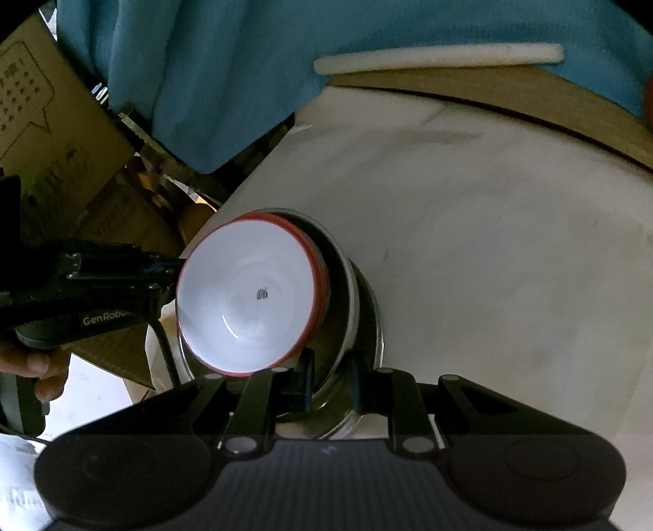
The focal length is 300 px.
the spot at (105, 106) depth value	16 cm
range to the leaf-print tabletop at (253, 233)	Not in the image
white tabletop pixel	(490, 229)
lens-to-spot at (478, 147) distance	23 cm
